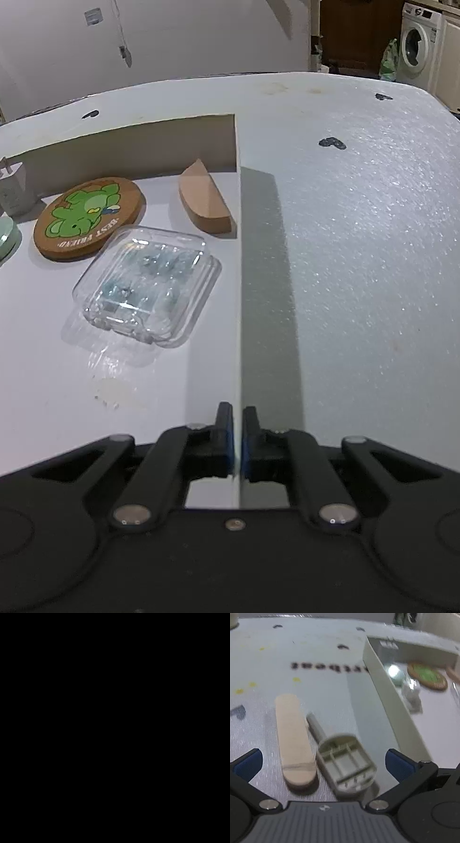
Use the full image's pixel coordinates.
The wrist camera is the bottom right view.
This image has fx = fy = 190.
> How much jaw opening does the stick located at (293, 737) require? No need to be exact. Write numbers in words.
Thirty-four millimetres
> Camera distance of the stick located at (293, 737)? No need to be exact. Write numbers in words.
Two hundred three millimetres
